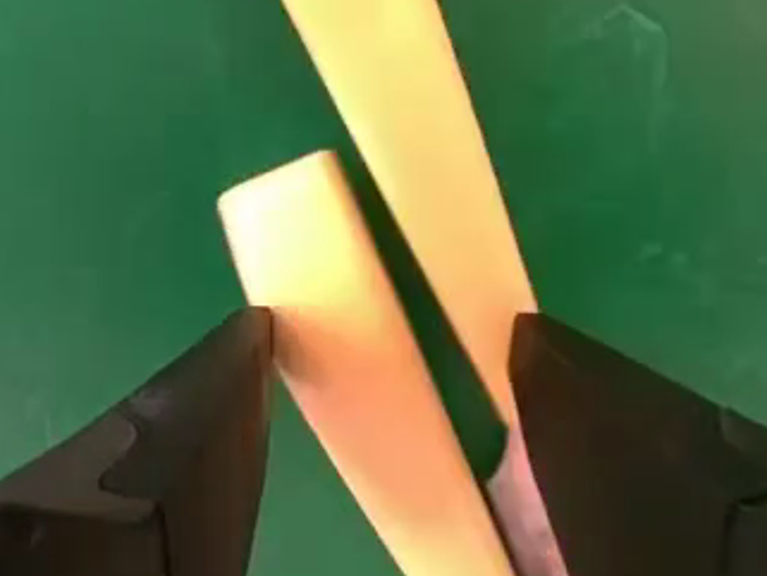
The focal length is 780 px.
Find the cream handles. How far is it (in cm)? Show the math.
Location: (330, 321)
Edges: (316, 437), (434, 386)
Span in the image = sqrt((434 - 316)^2 + (437 - 386)^2) = 129 px
Real span: about 1.7 cm
Depth = focal length * real span / span in the image = 780 * 1.7 / 129 = 10.3 cm
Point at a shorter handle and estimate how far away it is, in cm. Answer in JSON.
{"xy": [280, 288], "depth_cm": 9.8}
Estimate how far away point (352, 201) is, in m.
0.097
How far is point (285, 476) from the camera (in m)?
0.119
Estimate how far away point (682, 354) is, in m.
0.105
